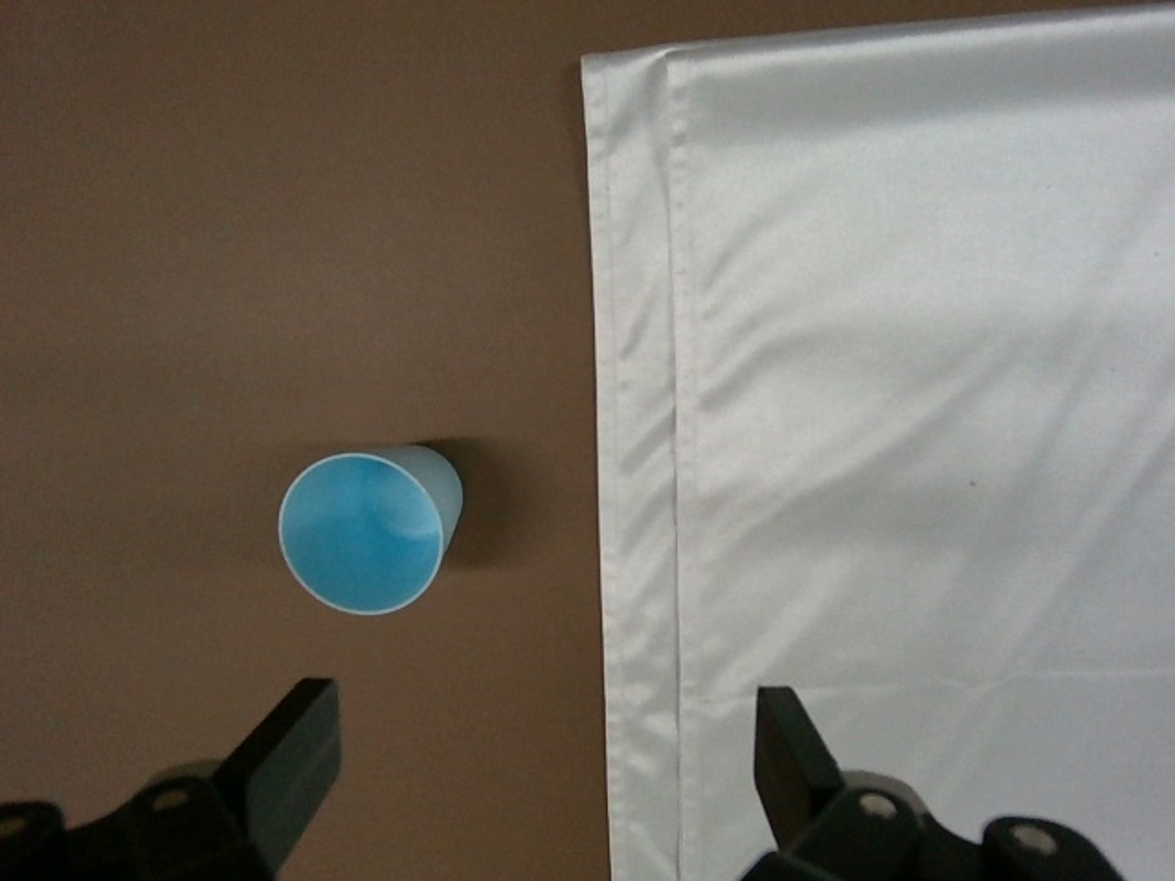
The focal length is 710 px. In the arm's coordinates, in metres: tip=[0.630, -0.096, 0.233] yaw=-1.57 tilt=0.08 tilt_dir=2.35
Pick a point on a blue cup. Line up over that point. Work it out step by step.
Blue cup: pixel (368, 531)
Where the gripper would land: (599, 499)
Error right in the image ≈ -0.128 m
Error up in the image ≈ -0.015 m
Image right, in the arm's axes = (cos(yaw), sin(yaw)) = (cos(-1.57), sin(-1.57)) = (0.001, -1.000)
Image up, in the arm's axes = (-sin(yaw), cos(yaw)) = (1.000, 0.001)
Move = error right × image right + error up × image up = -0.128 × (0.001, -1.000) + (-0.015) × (1.000, 0.001) = (-0.015, 0.128) m
New position = tip + move = (0.630, -0.096) + (-0.015, 0.128) = (0.615, 0.032) m
Distance to move = √((-0.015)² + 0.128²) = 0.129 m
Lined up before moving (within 0.02 m)? 0.129 ≥ 0.02, so no
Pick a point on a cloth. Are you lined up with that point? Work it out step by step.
Cloth: pixel (882, 441)
Where the gripper would land: (599, 499)
Error right in the image ≈ 0.153 m
Error up in the image ≈ 0.031 m
Image right, in the arm's axes = (cos(yaw), sin(yaw)) = (cos(-1.57), sin(-1.57)) = (0.001, -1.000)
Image up, in the arm's axes = (-sin(yaw), cos(yaw)) = (1.000, 0.001)
Move = error right × image right + error up × image up = 0.153 × (0.001, -1.000) + 0.031 × (1.000, 0.001) = (0.031, -0.153) m
New position = tip + move = (0.630, -0.096) + (0.031, -0.153) = (0.661, -0.249) m
Distance to move = √(0.031² + (-0.153)²) = 0.156 m
Lined up (within 0.02 m)? 0.156 ≥ 0.02, so no
